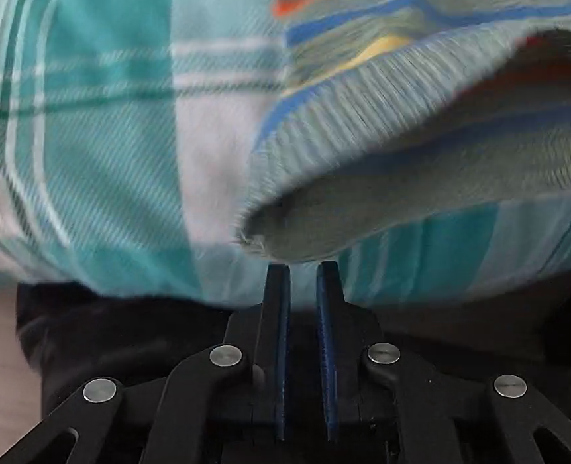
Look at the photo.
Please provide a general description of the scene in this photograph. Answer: A piece of striped fabric, mostly grey with blue and other coloured bands, lies on a teal and white plaid cloth. Dark gripper fingers with round metallic fasteners extend into view from the bottom edge, and dark material lies beneath them.
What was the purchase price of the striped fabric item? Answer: The purchase price cannot be determined from the photograph.
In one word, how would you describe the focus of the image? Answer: Blurry
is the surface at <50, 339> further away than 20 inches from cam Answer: No.
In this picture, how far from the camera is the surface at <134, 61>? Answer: It's about 7.0 inches away.
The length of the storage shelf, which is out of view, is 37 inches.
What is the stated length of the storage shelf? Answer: The stated length of the storage shelf is 37 inches.
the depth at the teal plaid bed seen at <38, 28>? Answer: It's 6.8 inches away.
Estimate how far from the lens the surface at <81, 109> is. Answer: The depth is 6.9 inches.
